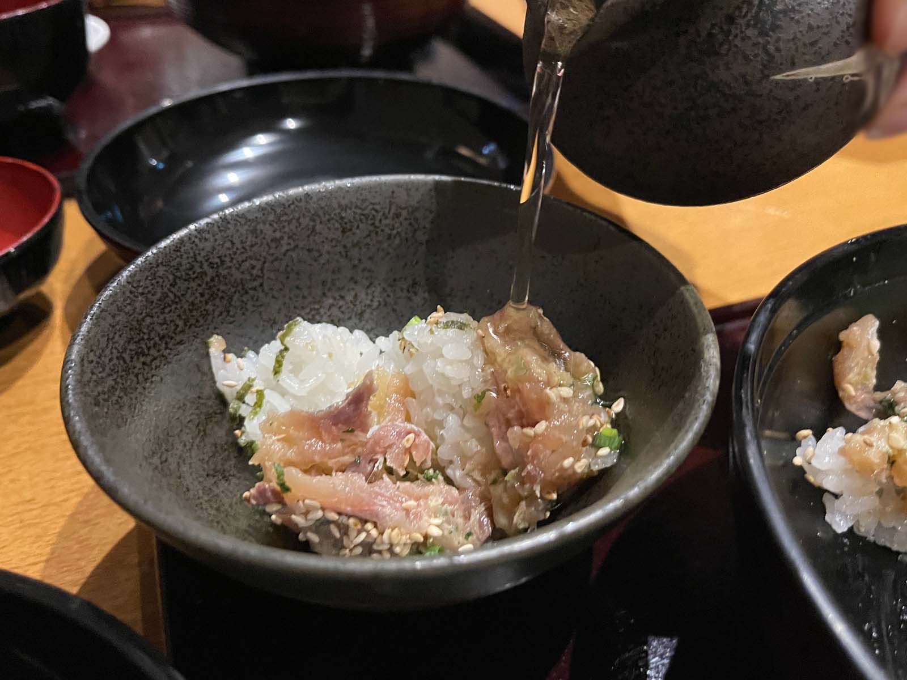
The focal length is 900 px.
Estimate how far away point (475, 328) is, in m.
0.210
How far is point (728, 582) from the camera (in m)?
0.202
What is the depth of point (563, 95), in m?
0.204
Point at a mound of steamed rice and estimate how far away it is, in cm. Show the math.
Location: (347, 366)
Opposite edges: (213, 364), (616, 456)
Span in the image = sqrt((616 - 213)^2 + (456 - 364)^2) = 413 px
Physical span ≈ 9.7 cm
Distance = focal length * physical span / span in the image = 900 * 9.7 / 413 = 21.1 cm
